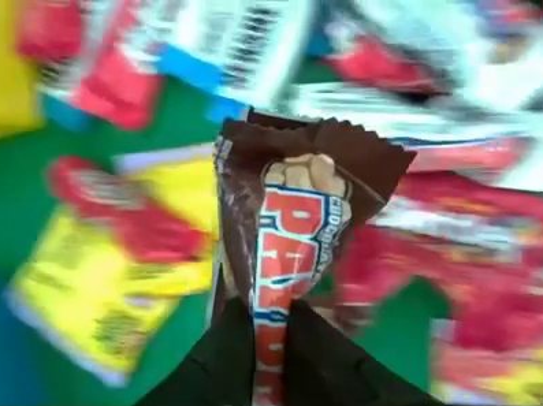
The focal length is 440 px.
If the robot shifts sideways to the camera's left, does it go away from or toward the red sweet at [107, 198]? toward
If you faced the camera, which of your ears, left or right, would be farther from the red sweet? left
